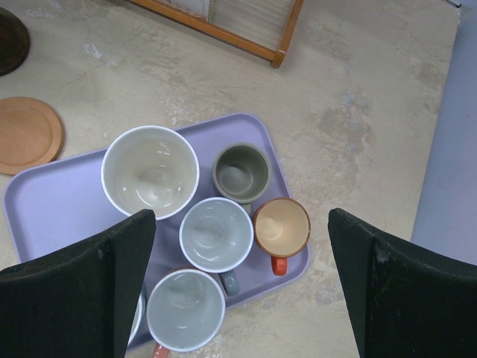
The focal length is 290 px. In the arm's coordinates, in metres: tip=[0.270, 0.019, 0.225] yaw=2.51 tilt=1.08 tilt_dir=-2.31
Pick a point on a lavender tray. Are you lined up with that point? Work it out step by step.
Lavender tray: pixel (62, 190)
Where the gripper would land, going straight down: (209, 226)
Offset right in the picture: about -0.166 m
Offset up in the picture: about 0.039 m
Picture right, in the arm's axes = (cos(yaw), sin(yaw)) = (cos(2.51), sin(2.51)) = (-0.807, 0.590)
Picture up, in the arm's axes = (-sin(yaw), cos(yaw)) = (-0.590, -0.807)
Move = offset right * picture right + offset up * picture up = -0.166 * (-0.807, 0.590) + 0.039 * (-0.590, -0.807) = (0.111, -0.129) m
Goal = tip + move = (0.270, 0.019) + (0.111, -0.129) = (0.381, -0.110) m
Length of the move = sqrt(0.111^2 + (-0.129)^2) = 0.170 m
Lined up (within 0.02 m)? 0.170 >= 0.02, so no
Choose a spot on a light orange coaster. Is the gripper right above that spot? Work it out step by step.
Light orange coaster: pixel (32, 133)
Where the gripper would land, going straight down: (209, 226)
Offset right in the picture: about -0.202 m
Offset up in the picture: about 0.103 m
Picture right, in the arm's axes = (cos(yaw), sin(yaw)) = (cos(2.51), sin(2.51)) = (-0.807, 0.590)
Picture up, in the arm's axes = (-sin(yaw), cos(yaw)) = (-0.590, -0.807)
Move = offset right * picture right + offset up * picture up = -0.202 * (-0.807, 0.590) + 0.103 * (-0.590, -0.807) = (0.102, -0.202) m
Goal = tip + move = (0.270, 0.019) + (0.102, -0.202) = (0.372, -0.183) m
Length of the move = sqrt(0.102^2 + (-0.202)^2) = 0.226 m
Lined up (within 0.02 m)? 0.226 >= 0.02, so no
